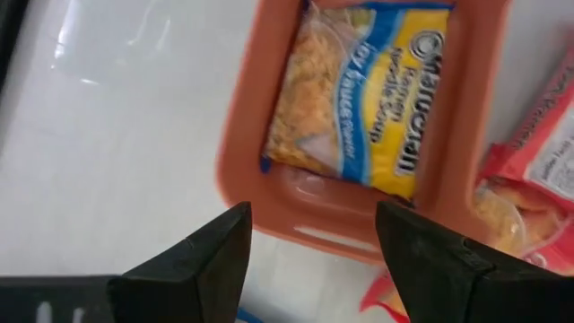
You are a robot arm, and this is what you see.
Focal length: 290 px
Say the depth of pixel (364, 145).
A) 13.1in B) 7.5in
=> B
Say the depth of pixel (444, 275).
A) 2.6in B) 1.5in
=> A
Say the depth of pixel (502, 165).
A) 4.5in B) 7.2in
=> B
